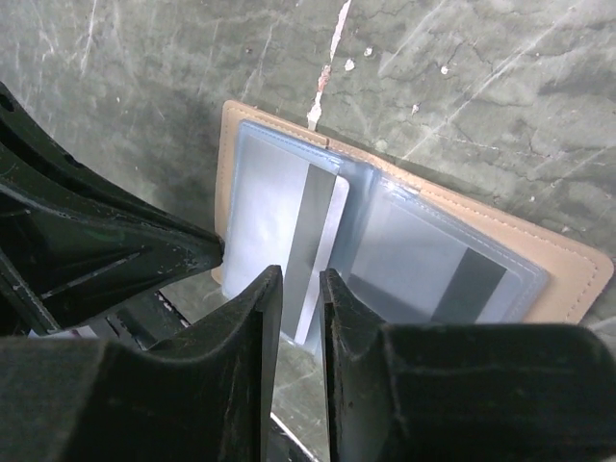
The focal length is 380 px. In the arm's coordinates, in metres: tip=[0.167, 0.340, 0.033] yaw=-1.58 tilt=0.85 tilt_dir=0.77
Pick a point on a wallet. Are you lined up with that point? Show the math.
Wallet: at (309, 204)
Spot straight below the gripper: (322, 263)
Error right in the image: about -0.007 m
Error up in the image: about 0.024 m
Image right, in the arm's axes = (cos(yaw), sin(yaw)) = (cos(-1.58), sin(-1.58)) = (-0.009, -1.000)
Image up, in the arm's axes = (-sin(yaw), cos(yaw)) = (1.000, -0.009)
Move = error right * image right + error up * image up = -0.007 * (-0.009, -1.000) + 0.024 * (1.000, -0.009) = (0.024, 0.007) m
New position = tip + move = (0.167, 0.340) + (0.024, 0.007) = (0.191, 0.347) m
Length of the move = sqrt(0.024^2 + 0.007^2) = 0.025 m
Lined up (within 0.02 m)? 0.025 >= 0.02, so no
